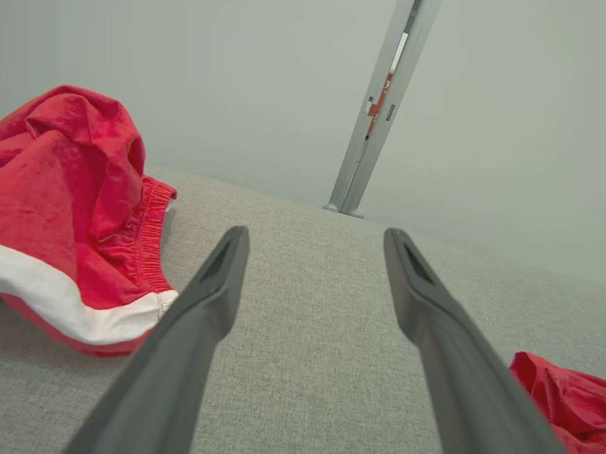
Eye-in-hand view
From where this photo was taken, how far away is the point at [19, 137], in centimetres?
Maybe 20.3cm.

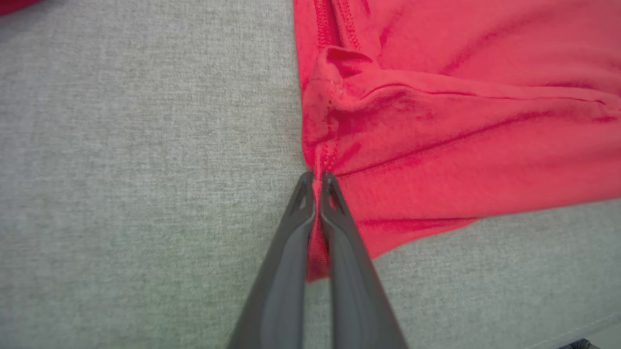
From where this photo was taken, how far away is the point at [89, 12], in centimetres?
Maybe 10.5cm.

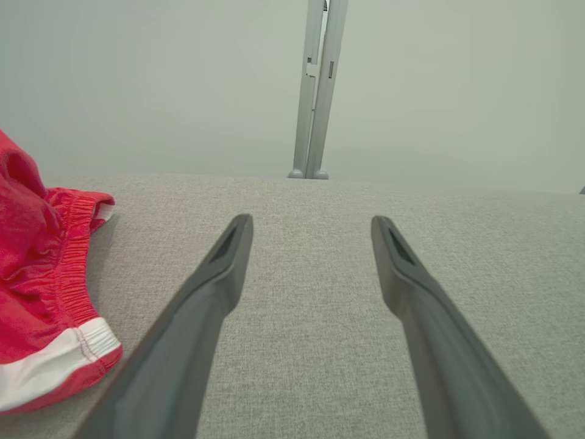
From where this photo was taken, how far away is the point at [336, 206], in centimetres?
Maybe 36.0cm.

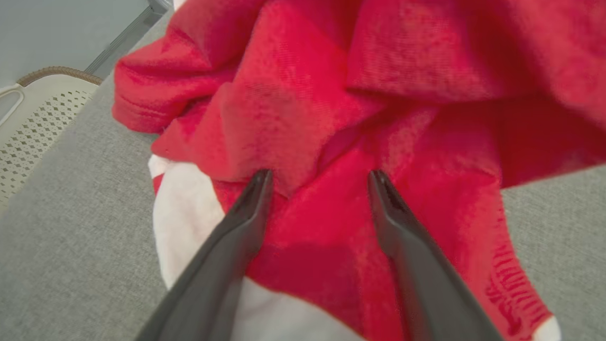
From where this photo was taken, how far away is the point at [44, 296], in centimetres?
Maybe 12.5cm.

